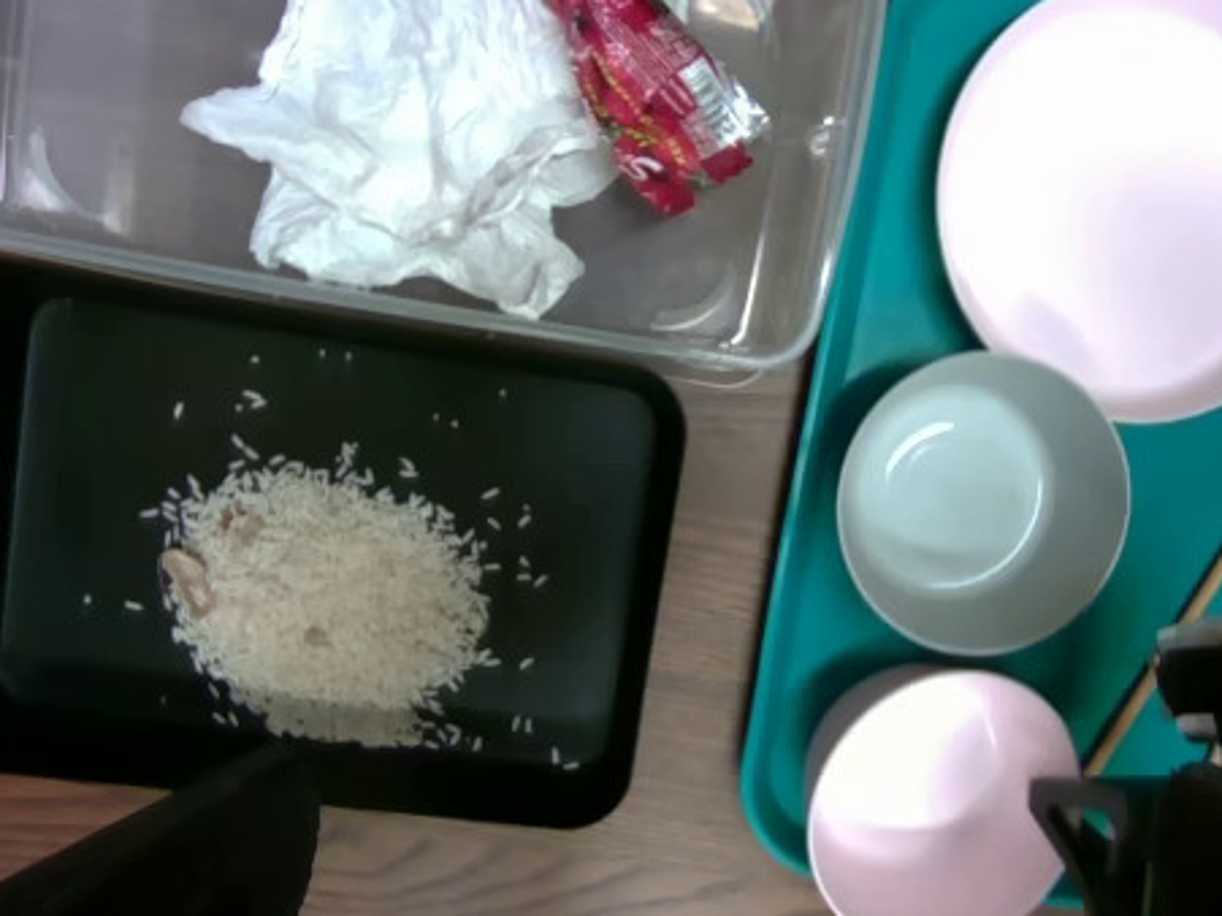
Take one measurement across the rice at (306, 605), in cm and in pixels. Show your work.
Real size ≈ 12.3 cm
Edges: (177, 623), (478, 582)
Size in the image = √((478 − 177)² + (623 − 582)²) = 304 px
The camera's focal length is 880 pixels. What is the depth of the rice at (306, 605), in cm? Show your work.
Distance from the camera = focal length × real size / size in the image = 880 × 12.3 / 304 = 35.6 cm
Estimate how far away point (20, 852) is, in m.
0.366
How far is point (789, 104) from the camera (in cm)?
36.4
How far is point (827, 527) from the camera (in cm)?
38.9
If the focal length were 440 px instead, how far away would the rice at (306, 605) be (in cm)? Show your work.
Distance from the camera = focal length × real size / size in the image = 440 × 12.3 / 304 = 17.8 cm
